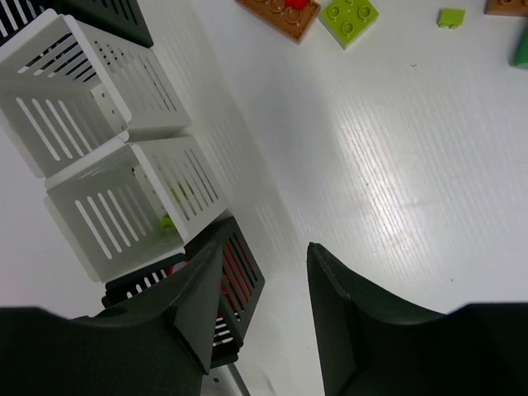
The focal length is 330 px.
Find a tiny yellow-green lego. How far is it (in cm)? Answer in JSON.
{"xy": [450, 18], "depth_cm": 24.3}
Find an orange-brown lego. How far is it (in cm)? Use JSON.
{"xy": [290, 21], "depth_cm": 25.8}
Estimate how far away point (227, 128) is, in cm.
29.4
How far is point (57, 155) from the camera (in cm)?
23.4
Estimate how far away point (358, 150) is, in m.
0.280
